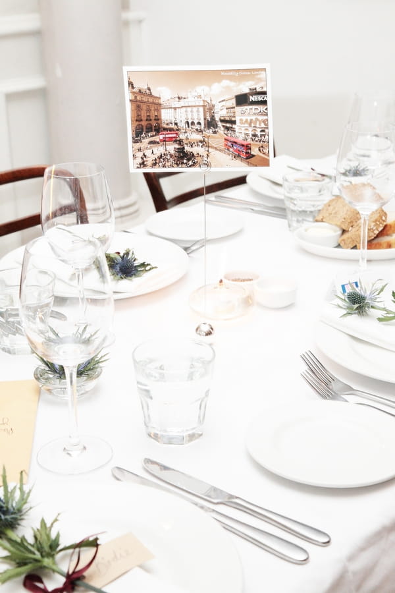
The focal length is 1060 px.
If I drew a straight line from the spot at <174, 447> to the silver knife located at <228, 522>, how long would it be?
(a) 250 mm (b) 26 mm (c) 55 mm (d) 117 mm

(d)

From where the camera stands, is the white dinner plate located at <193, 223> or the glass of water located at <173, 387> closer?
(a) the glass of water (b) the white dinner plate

(a)

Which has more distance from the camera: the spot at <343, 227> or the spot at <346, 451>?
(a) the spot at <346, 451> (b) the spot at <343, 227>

(b)

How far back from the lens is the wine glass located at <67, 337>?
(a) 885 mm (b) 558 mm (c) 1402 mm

(a)

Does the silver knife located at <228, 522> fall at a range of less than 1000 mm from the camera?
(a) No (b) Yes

(b)

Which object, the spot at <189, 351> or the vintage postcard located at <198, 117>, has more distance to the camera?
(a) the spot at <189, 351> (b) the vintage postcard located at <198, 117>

(b)

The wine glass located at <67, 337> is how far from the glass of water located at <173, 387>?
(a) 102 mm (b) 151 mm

(a)

